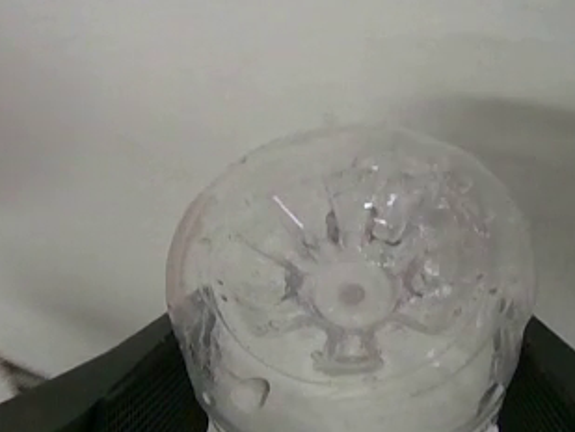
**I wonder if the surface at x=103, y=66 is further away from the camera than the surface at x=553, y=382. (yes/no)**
yes

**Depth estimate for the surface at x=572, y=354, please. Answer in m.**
About 0.104 meters.

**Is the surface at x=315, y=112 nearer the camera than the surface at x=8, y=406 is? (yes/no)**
no

